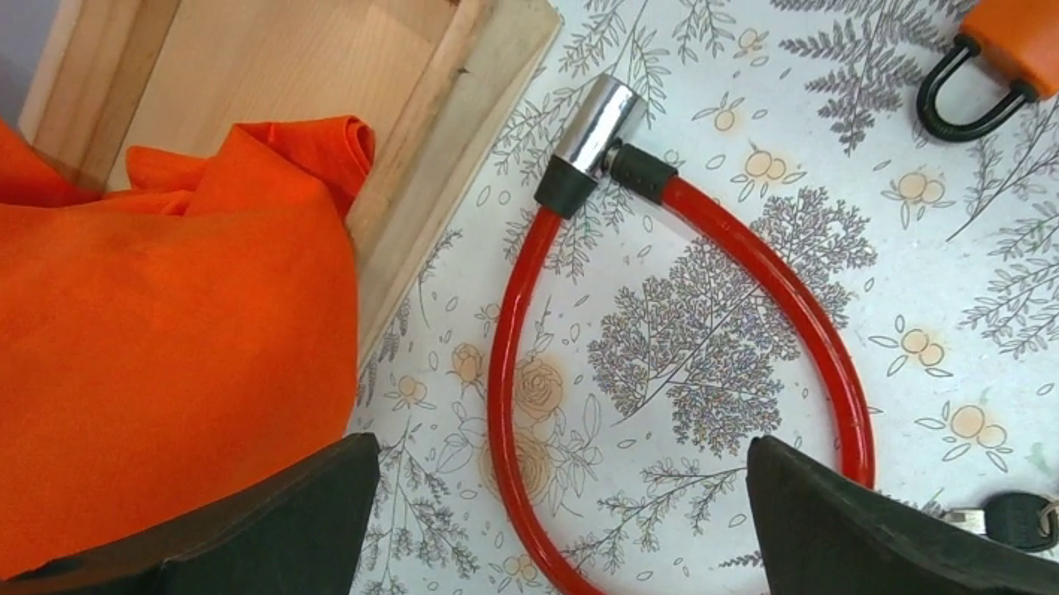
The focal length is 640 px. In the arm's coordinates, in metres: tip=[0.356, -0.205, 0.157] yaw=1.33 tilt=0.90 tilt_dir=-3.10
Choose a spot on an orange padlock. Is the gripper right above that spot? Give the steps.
Orange padlock: pixel (1041, 38)
Where the gripper would land: (676, 401)
Gap right in the picture ≈ 0.129 m
Gap up in the picture ≈ 0.129 m
Picture right, in the arm's axes = (cos(yaw), sin(yaw)) = (cos(1.33), sin(1.33)) = (0.238, 0.971)
Picture up, in the arm's axes = (-sin(yaw), cos(yaw)) = (-0.971, 0.238)
Move = gap right × picture right + gap up × picture up = 0.129 × (0.238, 0.971) + 0.129 × (-0.971, 0.238) = (-0.095, 0.156) m
Target = tip + move = (0.356, -0.205) + (-0.095, 0.156) = (0.261, -0.049) m
Length of the move = √((-0.095)² + 0.156²) = 0.183 m
Lined up (within 0.02 m)? 0.183 ≥ 0.02, so no
